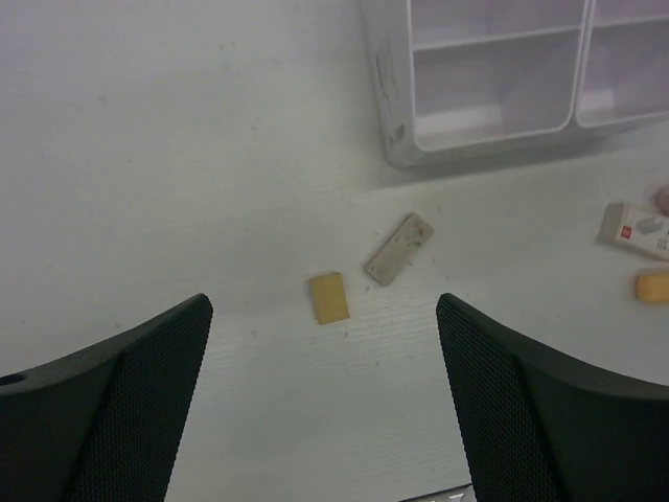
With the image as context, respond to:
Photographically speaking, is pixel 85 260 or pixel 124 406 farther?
pixel 85 260

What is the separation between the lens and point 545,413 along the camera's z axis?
74 millimetres

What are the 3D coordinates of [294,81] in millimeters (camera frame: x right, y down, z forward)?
(-33, -121, 283)

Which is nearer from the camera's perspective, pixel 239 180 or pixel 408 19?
pixel 408 19

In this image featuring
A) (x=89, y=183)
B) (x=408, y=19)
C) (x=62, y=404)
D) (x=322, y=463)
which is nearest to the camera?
(x=62, y=404)

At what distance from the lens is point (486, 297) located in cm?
30.5

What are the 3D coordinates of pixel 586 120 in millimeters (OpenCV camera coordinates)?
(186, -101, 305)

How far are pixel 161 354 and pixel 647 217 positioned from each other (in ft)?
1.116

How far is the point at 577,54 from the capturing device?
213 mm

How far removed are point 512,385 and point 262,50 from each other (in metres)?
0.273

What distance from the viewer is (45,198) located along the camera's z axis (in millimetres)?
269

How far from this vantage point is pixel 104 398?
0.086m

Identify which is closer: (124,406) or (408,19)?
(124,406)

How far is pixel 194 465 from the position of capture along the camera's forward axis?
0.287 metres

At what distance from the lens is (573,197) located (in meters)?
0.309

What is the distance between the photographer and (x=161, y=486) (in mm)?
110

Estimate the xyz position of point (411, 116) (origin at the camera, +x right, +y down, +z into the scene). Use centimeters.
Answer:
(3.7, -7.2, 21.4)

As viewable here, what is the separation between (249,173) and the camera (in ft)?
0.927

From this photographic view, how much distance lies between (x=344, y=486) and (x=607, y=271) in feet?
0.853

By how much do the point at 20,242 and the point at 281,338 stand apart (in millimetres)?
186

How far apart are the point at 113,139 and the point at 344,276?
7.19 inches

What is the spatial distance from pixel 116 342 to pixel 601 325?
0.339 m

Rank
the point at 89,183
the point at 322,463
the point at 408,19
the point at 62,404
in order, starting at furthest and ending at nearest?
1. the point at 322,463
2. the point at 89,183
3. the point at 408,19
4. the point at 62,404
